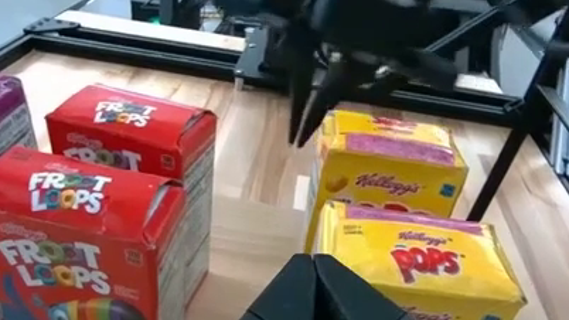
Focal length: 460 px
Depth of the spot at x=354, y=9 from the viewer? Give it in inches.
Approx. 10.3in.
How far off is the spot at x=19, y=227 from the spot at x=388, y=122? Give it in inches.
Approx. 8.1in.
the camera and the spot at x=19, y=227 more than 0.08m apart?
Yes.
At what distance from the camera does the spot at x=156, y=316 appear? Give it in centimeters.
Approx. 19.2cm.
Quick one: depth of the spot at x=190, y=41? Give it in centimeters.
Approx. 76.0cm.
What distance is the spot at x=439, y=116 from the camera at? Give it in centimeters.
Approx. 67.2cm.
